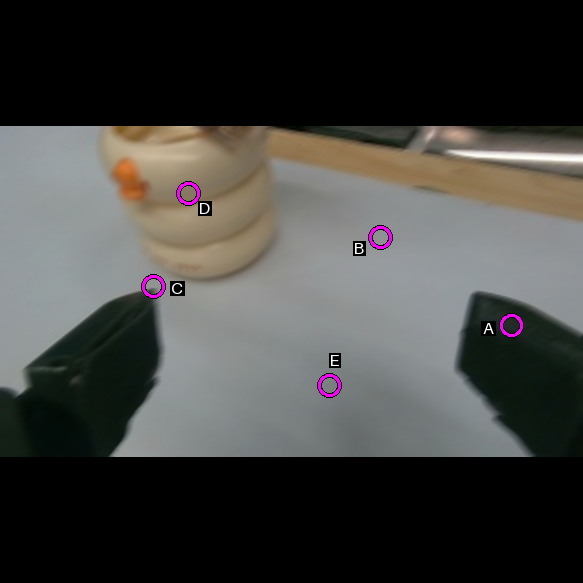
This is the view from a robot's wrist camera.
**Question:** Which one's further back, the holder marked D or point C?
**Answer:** point C

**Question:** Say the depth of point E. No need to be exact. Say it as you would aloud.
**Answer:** nineteen centimetres

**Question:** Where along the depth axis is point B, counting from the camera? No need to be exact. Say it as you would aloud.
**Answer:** twenty-seven centimetres

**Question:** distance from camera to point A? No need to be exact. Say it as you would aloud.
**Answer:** eight centimetres

